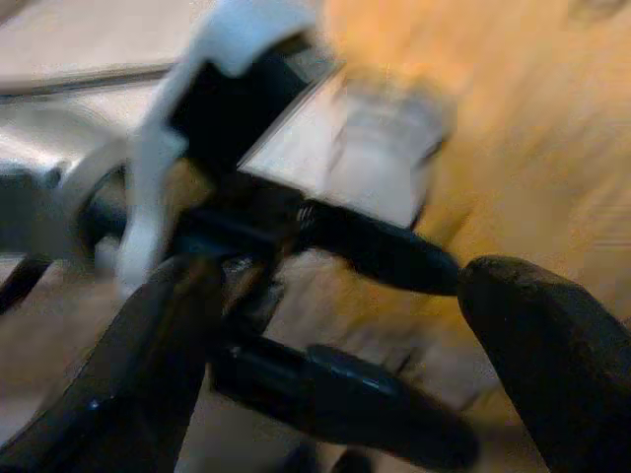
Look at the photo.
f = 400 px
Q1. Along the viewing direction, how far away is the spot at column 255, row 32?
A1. The camera is 0.090 m from the spot at column 255, row 32.

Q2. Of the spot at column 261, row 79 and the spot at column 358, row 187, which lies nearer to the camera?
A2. The spot at column 261, row 79, it seems.

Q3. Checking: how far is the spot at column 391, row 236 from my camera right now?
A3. Close to 0.166 m.

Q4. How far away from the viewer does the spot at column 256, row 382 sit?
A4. 0.114 m from the camera.

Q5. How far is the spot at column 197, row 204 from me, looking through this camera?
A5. 0.133 m, roughly.

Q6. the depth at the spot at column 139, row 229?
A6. I'd estimate 0.120 m.

